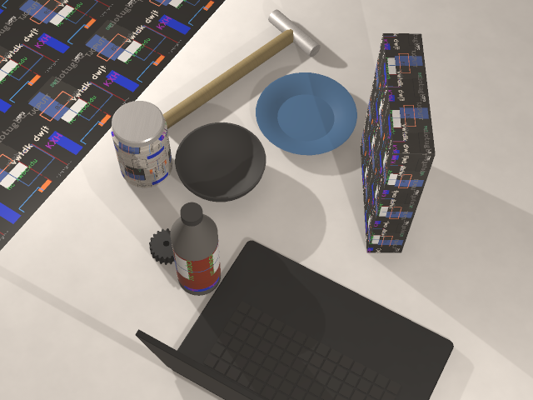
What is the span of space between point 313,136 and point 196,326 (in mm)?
391

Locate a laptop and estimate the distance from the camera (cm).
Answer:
(301,339), 124.3 cm

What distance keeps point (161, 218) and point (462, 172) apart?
501mm

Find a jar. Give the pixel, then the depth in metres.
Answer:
(141,143), 1.273 metres

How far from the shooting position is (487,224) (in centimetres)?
135.9

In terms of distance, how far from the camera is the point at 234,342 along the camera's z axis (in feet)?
4.064

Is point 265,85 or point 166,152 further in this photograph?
point 265,85

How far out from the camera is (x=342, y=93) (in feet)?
4.808

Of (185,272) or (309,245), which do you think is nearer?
(185,272)

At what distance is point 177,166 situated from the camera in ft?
4.442

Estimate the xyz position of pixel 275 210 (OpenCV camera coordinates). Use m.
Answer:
(0.014, 0.017, 1.366)

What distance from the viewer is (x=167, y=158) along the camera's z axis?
1.351 m

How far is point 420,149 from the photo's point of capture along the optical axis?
1088 millimetres

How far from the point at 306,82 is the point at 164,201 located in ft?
1.083

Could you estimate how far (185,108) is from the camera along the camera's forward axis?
56.49 inches

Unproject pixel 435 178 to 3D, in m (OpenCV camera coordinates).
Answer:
(0.278, -0.035, 1.401)

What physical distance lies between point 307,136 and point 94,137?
1.114 metres

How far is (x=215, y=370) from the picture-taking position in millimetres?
1219

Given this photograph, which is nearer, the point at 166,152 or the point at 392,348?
the point at 392,348
